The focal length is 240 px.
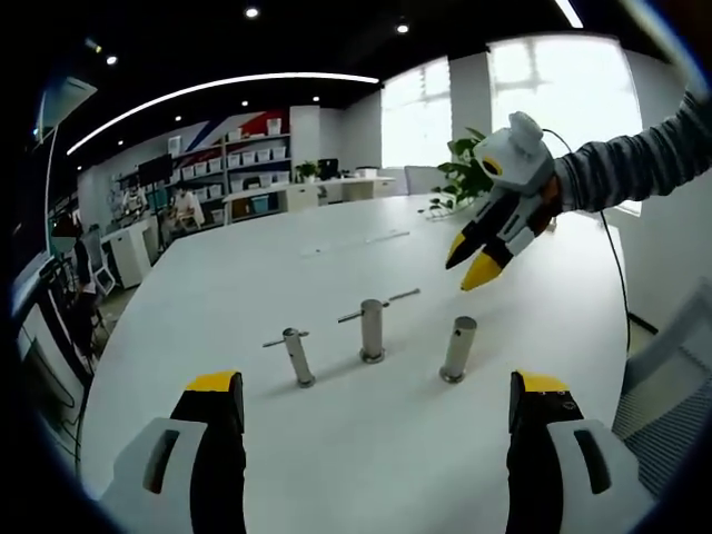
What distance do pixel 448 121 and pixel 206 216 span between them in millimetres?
4694

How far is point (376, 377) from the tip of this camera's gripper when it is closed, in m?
0.102

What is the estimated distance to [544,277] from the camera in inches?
14.76

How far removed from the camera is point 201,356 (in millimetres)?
218

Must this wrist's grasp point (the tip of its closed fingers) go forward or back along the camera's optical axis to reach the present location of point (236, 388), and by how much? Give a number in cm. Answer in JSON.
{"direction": "back", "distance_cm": 3.1}

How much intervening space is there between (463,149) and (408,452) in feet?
3.043

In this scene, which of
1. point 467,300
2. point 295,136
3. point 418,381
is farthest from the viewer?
point 295,136

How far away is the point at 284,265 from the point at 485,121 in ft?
9.331

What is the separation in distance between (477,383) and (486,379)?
11mm

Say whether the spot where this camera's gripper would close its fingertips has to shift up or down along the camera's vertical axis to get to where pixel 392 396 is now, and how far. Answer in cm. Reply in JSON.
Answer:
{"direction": "down", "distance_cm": 5.1}

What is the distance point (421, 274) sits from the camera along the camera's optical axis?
40.5 cm

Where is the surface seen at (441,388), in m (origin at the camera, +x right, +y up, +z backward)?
(0.064, -0.107, -0.192)

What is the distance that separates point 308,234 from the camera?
656 millimetres

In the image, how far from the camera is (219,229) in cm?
81.8

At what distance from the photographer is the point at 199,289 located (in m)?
0.366

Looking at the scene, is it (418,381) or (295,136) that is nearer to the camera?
(418,381)

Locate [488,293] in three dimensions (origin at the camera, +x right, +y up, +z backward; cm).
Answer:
(18.5, -3.2, -33.8)

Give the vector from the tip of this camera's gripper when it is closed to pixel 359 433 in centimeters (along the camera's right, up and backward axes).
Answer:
(-1.3, -6.8, -4.0)

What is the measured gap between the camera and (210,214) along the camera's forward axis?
3.883 m

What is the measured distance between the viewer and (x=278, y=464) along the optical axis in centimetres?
12.3

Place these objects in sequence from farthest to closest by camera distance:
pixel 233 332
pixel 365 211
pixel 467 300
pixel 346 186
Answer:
pixel 346 186, pixel 365 211, pixel 467 300, pixel 233 332

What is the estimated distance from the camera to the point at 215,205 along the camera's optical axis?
3.912 meters

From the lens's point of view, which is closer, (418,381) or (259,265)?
(418,381)

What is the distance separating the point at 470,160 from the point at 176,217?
4070 millimetres

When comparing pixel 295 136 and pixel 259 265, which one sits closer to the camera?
pixel 259 265

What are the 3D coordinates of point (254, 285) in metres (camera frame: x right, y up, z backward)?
(-0.208, -0.023, -0.383)

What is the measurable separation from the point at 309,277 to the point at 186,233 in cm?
391.9
